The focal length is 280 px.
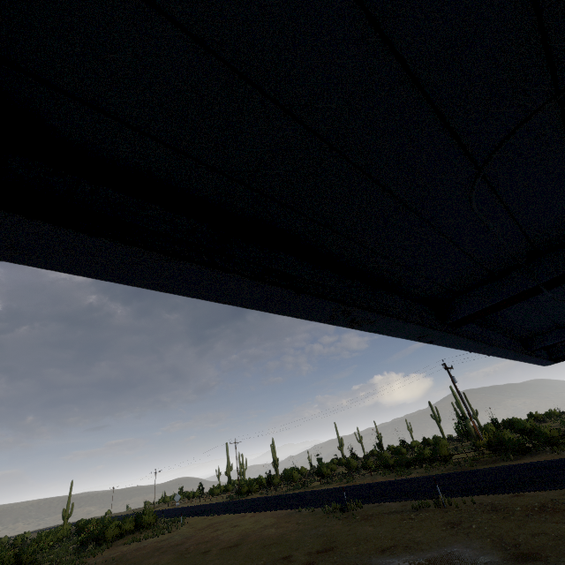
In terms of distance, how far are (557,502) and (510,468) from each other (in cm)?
948

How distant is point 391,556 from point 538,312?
1038 centimetres

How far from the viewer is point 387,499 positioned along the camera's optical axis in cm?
1706

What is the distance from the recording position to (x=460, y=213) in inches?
63.6

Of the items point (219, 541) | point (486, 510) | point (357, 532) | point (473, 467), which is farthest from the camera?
point (473, 467)

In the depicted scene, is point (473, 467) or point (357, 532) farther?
point (473, 467)

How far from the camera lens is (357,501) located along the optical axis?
1841 cm

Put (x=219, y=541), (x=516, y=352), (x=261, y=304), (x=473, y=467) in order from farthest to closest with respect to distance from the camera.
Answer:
(x=473, y=467)
(x=219, y=541)
(x=516, y=352)
(x=261, y=304)

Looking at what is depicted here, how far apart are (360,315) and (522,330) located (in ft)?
13.5

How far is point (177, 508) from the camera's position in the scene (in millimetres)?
54125

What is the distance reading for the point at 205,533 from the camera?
69.6 feet

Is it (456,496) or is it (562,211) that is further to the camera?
(456,496)

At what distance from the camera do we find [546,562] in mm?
6910

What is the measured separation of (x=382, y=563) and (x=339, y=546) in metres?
3.28

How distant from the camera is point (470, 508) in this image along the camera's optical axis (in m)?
11.9

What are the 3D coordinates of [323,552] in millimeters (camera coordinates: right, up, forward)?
(1652, -10852, 11367)

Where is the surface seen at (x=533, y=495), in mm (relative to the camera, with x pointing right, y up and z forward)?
(10238, -8691, 11516)

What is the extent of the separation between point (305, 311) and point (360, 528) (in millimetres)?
16322

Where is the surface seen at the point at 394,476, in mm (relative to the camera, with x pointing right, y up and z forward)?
(10568, -18338, 26734)

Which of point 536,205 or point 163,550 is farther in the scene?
point 163,550

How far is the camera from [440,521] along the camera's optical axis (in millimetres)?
11406

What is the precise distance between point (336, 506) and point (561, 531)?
41.5ft

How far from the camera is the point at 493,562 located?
746cm
